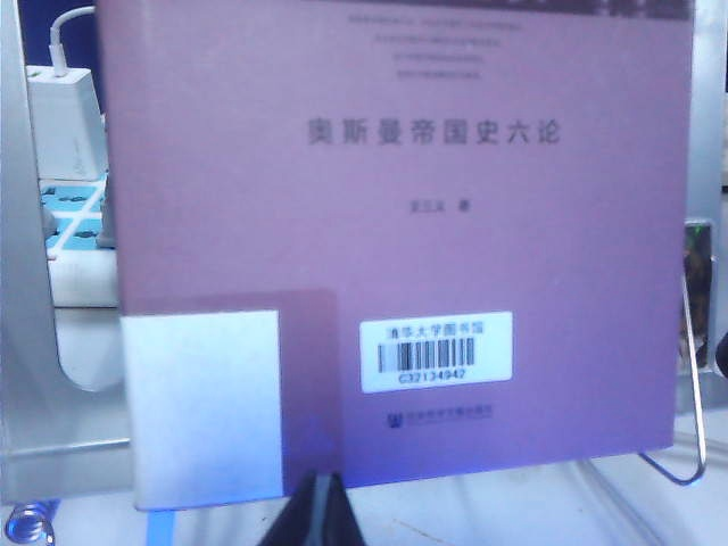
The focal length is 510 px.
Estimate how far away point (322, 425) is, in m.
0.131
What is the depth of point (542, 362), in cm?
14.2
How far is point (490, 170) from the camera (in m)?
0.130
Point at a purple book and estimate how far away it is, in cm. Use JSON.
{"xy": [398, 228], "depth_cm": 12.7}
